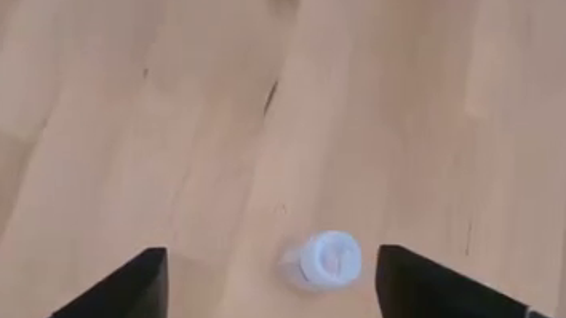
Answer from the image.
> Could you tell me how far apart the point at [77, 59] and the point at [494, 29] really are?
32.9 centimeters
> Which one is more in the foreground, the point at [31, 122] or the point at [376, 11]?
The point at [31, 122]
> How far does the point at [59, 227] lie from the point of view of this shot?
31.7 centimeters
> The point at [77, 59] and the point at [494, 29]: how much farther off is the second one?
9.2 centimeters
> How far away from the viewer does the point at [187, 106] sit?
36.1 centimeters
